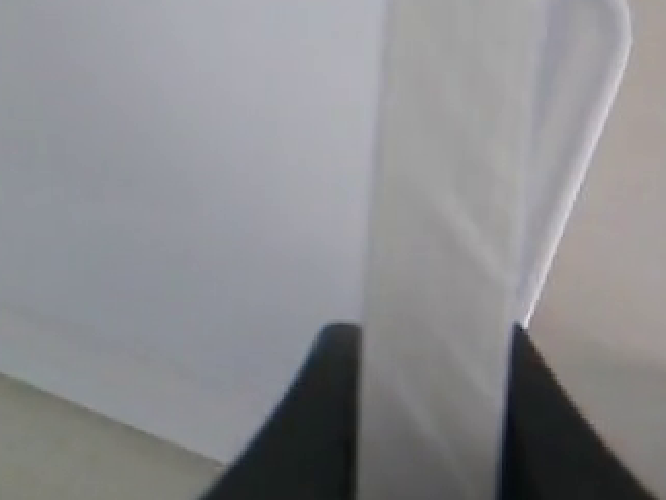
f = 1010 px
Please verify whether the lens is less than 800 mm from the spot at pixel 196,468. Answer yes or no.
Yes
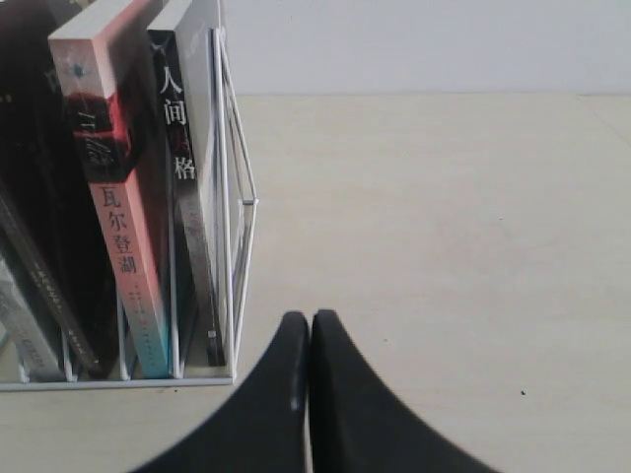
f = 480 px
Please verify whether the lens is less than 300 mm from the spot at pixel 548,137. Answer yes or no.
No
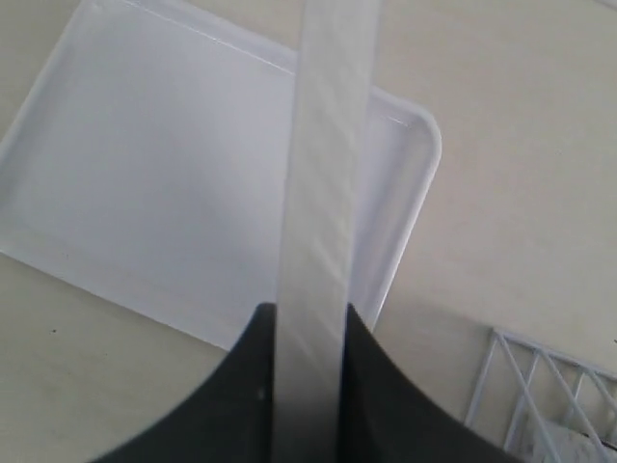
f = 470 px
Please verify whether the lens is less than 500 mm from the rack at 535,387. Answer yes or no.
Yes
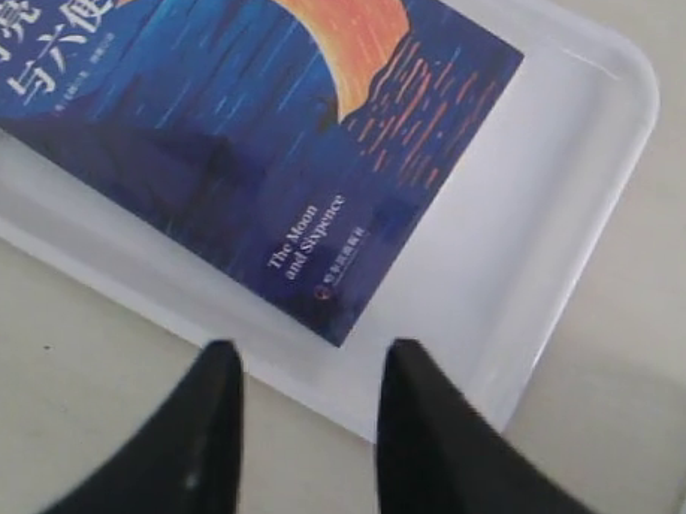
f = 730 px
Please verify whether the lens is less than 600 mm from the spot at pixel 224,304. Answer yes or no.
Yes
